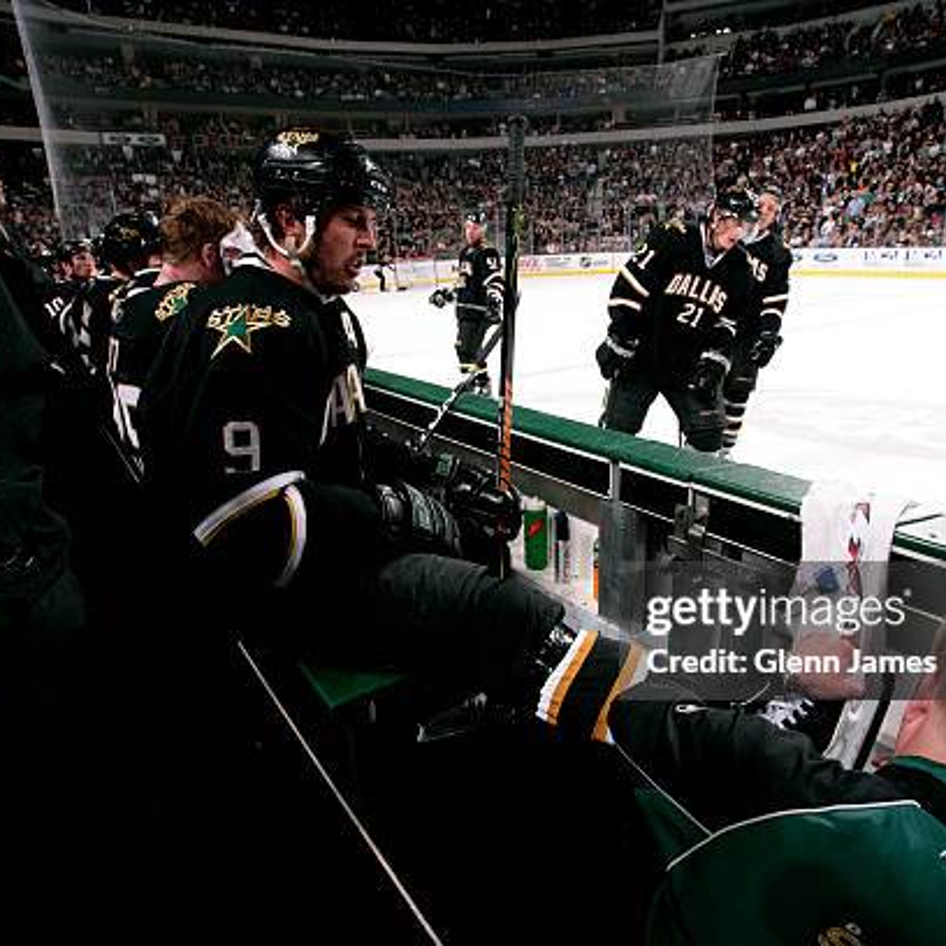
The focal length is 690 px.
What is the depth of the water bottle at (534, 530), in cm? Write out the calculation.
Edges: (536, 499), (536, 571)
Actual span ~ 29.4 cm
Span in the image = 571 - 499 = 72 px
Depth = focal length * actual span / span in the image = 690 * 29.4 / 72 = 281.8 cm
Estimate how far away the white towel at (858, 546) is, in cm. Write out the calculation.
Edges: (845, 483), (845, 595)
Actual span ~ 26.0 cm
Span in the image = 595 - 483 = 112 px
Depth = focal length * actual span / span in the image = 690 * 26.0 / 112 = 160.2 cm
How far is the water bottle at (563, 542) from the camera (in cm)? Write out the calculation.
Edges: (562, 510), (561, 583)
Actual span ~ 29.3 cm
Span in the image = sqrt((562 - 561)**2 + (583 - 510)**2) = 73 px
Depth = focal length * actual span / span in the image = 690 * 29.3 / 73 = 276.9 cm
